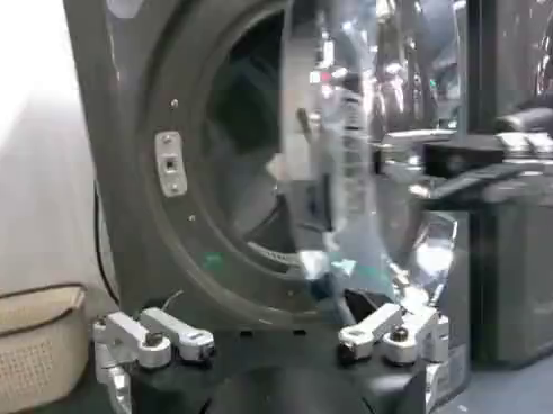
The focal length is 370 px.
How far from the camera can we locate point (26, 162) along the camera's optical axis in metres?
1.126

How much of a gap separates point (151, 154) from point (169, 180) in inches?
1.56

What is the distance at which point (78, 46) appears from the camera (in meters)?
0.422

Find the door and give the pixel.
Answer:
[363,146]

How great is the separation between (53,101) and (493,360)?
1409mm

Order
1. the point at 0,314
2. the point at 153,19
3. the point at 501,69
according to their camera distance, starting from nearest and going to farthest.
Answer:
the point at 153,19, the point at 501,69, the point at 0,314

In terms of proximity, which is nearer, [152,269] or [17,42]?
[152,269]

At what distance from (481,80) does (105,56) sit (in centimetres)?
68.3

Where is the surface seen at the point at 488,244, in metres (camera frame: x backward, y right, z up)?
(-0.807, 0.439, -0.079)

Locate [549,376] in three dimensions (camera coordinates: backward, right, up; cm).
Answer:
(-82.3, 56.9, -35.6)

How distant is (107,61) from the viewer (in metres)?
0.421

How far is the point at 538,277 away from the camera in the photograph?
32.88 inches

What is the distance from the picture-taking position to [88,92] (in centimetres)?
43.3

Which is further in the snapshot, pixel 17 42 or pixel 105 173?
pixel 17 42

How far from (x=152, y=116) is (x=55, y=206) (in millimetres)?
934

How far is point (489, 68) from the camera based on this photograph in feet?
2.408

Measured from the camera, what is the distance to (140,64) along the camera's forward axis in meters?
0.432

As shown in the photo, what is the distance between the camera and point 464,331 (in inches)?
31.28
